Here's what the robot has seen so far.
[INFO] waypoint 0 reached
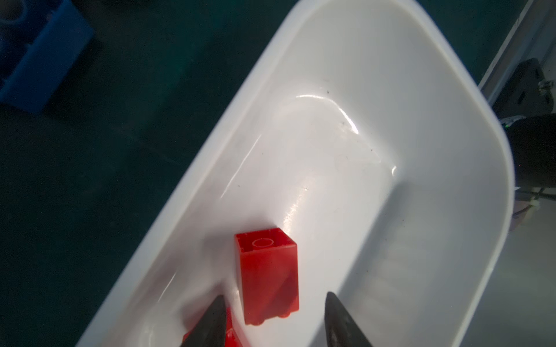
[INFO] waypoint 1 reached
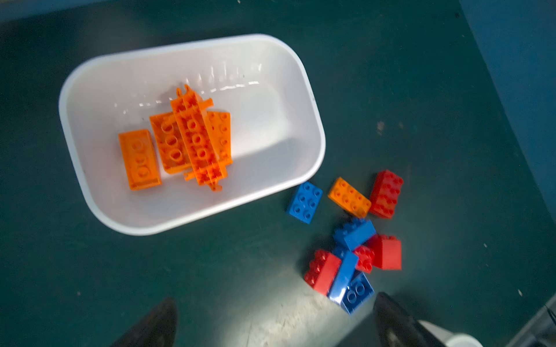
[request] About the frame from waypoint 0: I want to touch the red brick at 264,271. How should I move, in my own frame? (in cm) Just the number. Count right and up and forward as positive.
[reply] [-0.4, +0.5, +1.3]
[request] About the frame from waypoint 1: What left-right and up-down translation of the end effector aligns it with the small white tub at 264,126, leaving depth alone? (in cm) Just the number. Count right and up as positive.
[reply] [-1.1, +3.8]
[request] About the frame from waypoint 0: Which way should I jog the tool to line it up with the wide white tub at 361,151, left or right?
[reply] right
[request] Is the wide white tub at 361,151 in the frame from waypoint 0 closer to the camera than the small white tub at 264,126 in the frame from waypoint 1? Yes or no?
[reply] yes
